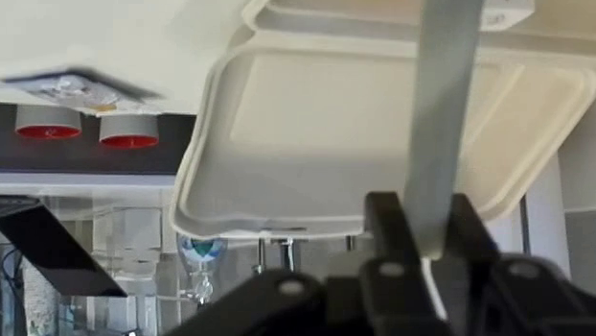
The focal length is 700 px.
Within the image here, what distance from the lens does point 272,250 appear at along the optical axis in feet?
3.394

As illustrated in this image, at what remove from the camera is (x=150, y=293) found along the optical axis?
1.613 metres

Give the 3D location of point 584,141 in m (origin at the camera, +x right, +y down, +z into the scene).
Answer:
(0.259, -0.024, 0.641)

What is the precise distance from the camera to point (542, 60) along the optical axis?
38.0 centimetres

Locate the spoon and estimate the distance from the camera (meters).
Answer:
[457, 11], 0.135 meters

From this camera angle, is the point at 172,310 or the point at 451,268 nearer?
the point at 451,268

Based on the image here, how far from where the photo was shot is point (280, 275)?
12.3cm

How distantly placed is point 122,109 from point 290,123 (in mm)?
176

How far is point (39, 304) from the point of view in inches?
94.66

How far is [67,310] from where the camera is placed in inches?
96.25

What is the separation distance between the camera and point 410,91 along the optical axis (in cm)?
43.3

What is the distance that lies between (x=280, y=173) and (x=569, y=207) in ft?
1.096

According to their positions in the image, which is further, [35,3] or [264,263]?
[264,263]

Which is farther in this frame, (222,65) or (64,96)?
(64,96)

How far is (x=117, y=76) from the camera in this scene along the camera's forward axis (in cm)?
49.1

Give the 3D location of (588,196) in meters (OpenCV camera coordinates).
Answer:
(0.261, 0.025, 0.636)

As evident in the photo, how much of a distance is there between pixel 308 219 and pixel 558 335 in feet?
1.177

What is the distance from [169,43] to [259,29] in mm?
135
